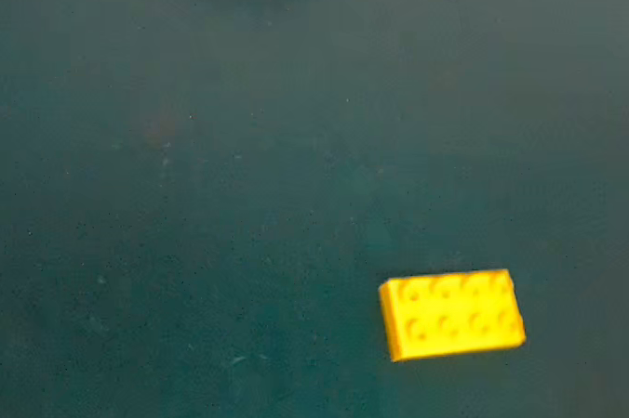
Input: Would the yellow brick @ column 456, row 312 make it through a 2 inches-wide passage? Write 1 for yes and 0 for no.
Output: 1
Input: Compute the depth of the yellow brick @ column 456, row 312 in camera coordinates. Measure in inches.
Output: 11 inches
